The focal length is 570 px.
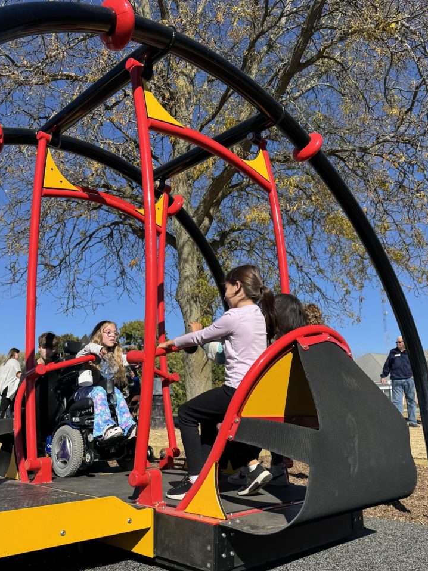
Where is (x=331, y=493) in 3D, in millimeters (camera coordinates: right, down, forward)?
(557, 986, 2684)

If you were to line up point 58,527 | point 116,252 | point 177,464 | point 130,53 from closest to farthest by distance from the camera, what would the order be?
1. point 58,527
2. point 130,53
3. point 177,464
4. point 116,252

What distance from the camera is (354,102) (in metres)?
11.3

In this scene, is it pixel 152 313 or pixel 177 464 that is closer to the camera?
pixel 152 313

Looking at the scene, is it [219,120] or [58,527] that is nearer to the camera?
[58,527]

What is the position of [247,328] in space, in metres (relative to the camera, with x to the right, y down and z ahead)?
(0.20, 0.26, 3.48)

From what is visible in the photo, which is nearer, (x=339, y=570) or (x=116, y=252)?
(x=339, y=570)

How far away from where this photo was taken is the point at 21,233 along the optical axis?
1168cm

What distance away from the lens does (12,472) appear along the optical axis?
14.8 feet

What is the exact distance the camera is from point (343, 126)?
38.3ft

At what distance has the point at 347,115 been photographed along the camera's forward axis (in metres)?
11.6

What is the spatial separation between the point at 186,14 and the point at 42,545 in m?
9.51

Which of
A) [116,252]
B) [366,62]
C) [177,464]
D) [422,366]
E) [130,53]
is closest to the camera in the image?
[130,53]

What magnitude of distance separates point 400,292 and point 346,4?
686 centimetres

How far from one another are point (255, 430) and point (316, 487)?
40cm

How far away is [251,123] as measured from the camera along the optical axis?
4832mm

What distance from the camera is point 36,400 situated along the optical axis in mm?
4996

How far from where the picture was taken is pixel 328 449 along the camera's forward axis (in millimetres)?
2737

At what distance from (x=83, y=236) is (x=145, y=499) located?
1024 centimetres

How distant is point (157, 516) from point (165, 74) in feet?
31.0

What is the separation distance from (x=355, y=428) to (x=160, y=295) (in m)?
2.77

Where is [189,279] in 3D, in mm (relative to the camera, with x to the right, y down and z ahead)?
(-466, -105, 10982)

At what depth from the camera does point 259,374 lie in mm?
2957
